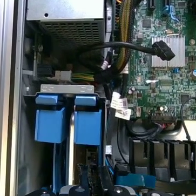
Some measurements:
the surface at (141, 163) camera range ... 9.1 inches.
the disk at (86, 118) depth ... 6.8 inches.
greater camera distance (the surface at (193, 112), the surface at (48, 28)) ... The surface at (193, 112).
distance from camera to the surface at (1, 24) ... 13.5 inches.
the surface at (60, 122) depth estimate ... 6.8 inches.
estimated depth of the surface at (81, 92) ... 6.8 inches.
